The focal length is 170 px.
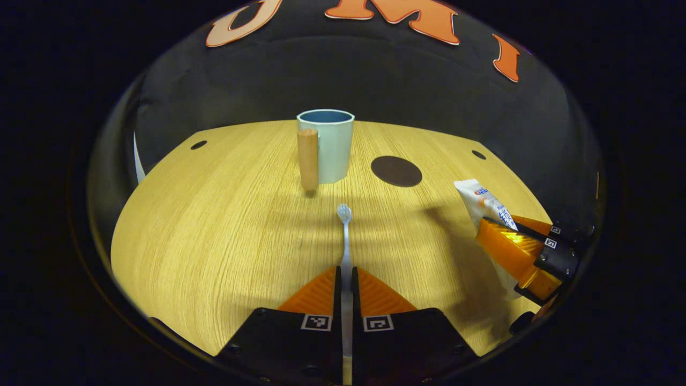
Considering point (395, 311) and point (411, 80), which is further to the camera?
point (411, 80)

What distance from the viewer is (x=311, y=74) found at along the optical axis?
13.25 inches

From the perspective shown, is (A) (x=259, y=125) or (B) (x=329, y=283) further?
(A) (x=259, y=125)

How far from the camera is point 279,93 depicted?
1.231 feet

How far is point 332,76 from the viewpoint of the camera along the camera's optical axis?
348mm

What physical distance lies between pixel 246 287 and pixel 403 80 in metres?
0.584

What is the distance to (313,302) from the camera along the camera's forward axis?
7.9 centimetres

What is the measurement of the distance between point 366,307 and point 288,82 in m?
0.526

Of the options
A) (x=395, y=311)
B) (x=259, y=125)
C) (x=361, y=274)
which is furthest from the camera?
(x=259, y=125)

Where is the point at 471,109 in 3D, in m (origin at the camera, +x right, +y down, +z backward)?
(0.446, -0.344, -0.387)

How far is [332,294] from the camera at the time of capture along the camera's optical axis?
89 millimetres

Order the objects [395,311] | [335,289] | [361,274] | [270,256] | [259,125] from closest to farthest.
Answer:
[395,311]
[335,289]
[361,274]
[270,256]
[259,125]

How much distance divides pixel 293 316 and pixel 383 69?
1.760ft

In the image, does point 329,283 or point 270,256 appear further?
point 270,256

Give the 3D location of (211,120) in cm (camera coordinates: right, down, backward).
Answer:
(-45.1, -29.7, -40.5)

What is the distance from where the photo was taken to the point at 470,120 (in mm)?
430

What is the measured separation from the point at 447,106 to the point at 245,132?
0.625 metres

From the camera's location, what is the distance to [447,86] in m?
0.334

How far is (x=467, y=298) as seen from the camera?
0.129 meters

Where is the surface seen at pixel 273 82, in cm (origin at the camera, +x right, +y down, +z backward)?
(-18.9, -35.6, -34.1)

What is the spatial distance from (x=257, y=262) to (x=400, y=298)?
0.492 ft

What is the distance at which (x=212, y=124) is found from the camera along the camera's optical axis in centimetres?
41.7

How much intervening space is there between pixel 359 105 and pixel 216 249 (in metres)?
0.505
